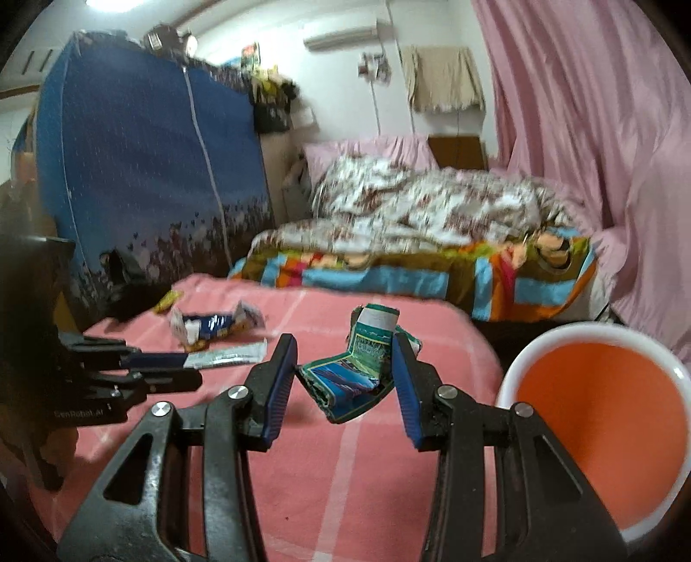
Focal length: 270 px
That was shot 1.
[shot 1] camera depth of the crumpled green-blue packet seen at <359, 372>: 4.4 inches.
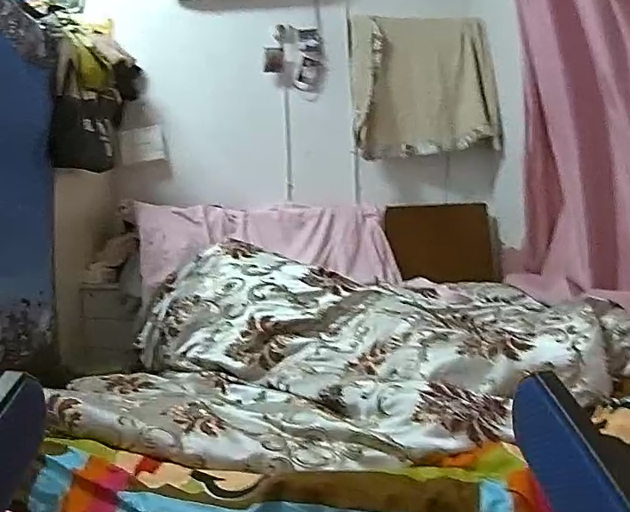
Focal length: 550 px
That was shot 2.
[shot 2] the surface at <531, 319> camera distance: 45.9 inches.
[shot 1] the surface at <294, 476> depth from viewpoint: 4.9 inches.
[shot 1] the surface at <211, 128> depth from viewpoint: 49.3 inches.
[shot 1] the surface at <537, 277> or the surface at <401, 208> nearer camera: The surface at <537, 277>.
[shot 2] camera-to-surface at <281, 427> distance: 35.3 inches.
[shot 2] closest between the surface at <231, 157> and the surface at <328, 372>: The surface at <328, 372>.
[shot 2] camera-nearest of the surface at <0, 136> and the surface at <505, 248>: The surface at <0, 136>.
